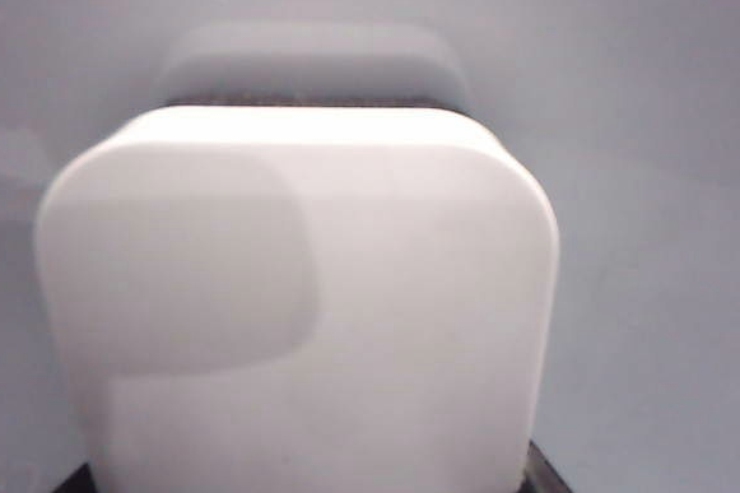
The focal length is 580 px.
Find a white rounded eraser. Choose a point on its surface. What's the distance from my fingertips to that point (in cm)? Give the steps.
Where the fingertips would meet: at (326, 444), depth ~ 9.6 cm
White rounded eraser: at (302, 321), depth ~ 6.9 cm
Ahead = object depth - fingertip depth = 6.9 - 9.6 = -2.7 cm
Right of the fingertips ~ 0.0 cm
Down from the fingertips ~ -2.5 cm
Distance = sqrt(ahead**2 + right**2 + down**2) = sqrt((-2.7)**2 + 0.0**2 + (-2.5)**2) = 3.7 cm
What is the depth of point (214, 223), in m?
0.064
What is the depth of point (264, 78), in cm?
8.7
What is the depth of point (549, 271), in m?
0.070
